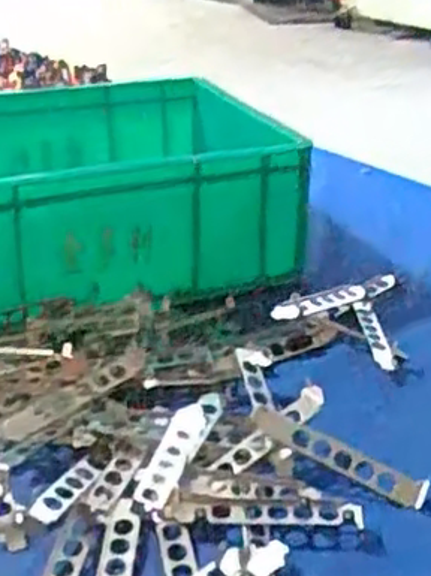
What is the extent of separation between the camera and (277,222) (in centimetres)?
84.1

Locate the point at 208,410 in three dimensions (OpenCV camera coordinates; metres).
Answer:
(-0.005, 0.088, 0.660)

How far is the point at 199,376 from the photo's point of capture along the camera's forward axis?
27.49 inches

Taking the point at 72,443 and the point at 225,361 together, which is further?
the point at 225,361

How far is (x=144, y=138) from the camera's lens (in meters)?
1.013

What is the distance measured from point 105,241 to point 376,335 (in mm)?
250

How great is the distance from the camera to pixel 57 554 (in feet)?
1.800

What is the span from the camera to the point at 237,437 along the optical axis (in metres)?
0.625

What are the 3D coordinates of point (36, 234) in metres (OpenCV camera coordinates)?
(-0.151, -0.046, 0.750)

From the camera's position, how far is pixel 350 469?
1.985 feet

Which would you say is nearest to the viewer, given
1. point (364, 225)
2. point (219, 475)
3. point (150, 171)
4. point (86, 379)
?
point (219, 475)

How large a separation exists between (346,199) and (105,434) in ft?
1.676

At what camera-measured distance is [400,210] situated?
1.027m

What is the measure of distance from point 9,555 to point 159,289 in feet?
1.101

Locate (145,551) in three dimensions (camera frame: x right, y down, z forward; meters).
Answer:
(-0.041, 0.154, 0.550)

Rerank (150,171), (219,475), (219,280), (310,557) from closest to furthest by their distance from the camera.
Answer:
1. (310,557)
2. (219,475)
3. (150,171)
4. (219,280)

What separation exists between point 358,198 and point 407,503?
1.723ft

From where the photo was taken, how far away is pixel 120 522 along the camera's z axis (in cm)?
56.4

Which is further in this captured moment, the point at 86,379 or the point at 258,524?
the point at 86,379

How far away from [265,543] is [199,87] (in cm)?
60.0

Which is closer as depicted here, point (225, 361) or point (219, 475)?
point (219, 475)

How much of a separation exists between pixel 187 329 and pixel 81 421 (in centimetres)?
15.5

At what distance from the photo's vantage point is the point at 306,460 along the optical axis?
0.608 m
